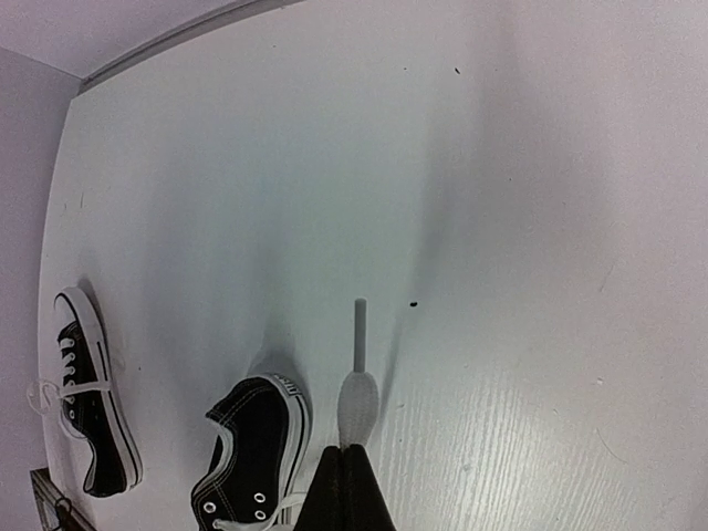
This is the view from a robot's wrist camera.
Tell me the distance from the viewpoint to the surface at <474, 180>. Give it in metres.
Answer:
~0.225 metres
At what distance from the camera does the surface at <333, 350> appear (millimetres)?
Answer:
~259 millimetres
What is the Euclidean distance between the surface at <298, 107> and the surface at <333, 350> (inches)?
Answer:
~7.4 inches
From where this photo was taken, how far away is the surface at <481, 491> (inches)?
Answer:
~8.1 inches
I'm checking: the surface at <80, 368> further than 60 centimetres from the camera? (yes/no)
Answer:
no
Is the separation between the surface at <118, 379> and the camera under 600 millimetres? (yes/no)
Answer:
yes
